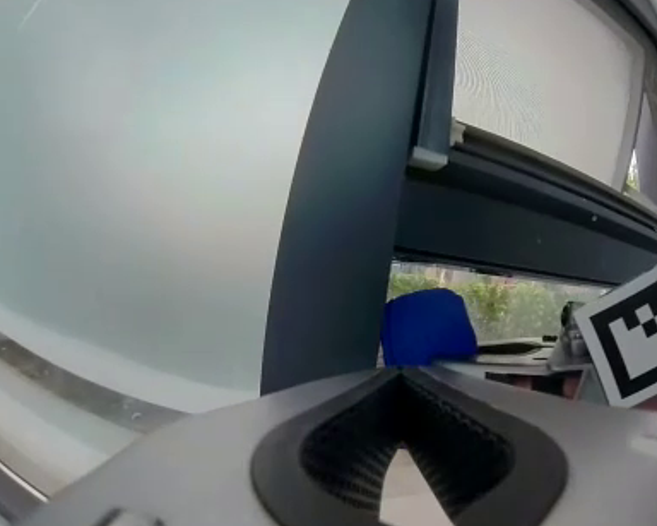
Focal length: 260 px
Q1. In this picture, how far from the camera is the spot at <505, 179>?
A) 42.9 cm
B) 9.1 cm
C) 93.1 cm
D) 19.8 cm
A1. D

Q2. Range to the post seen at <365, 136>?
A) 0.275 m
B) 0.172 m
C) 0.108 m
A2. B

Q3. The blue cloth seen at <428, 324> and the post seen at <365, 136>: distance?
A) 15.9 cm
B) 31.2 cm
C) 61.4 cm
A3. A

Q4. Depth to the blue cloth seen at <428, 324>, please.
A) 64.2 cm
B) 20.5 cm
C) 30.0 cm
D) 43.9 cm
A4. B

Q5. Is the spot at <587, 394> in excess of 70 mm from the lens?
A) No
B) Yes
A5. B

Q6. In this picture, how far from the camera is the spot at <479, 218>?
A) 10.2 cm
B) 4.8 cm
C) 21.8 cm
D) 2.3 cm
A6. C

